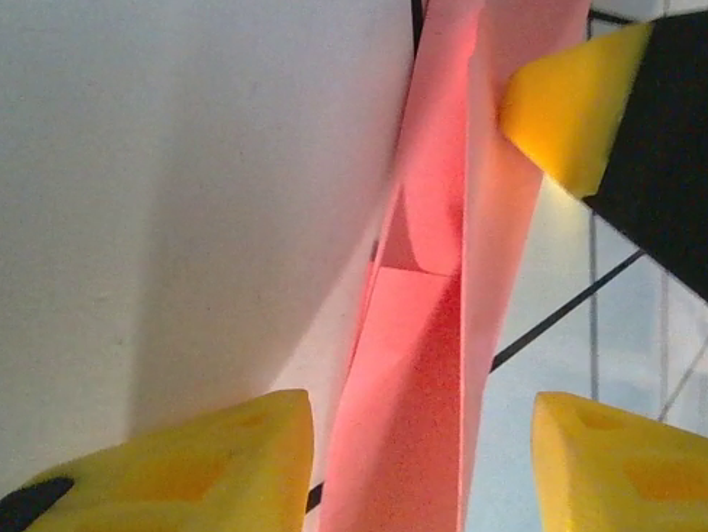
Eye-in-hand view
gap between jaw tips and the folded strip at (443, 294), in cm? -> 4.2
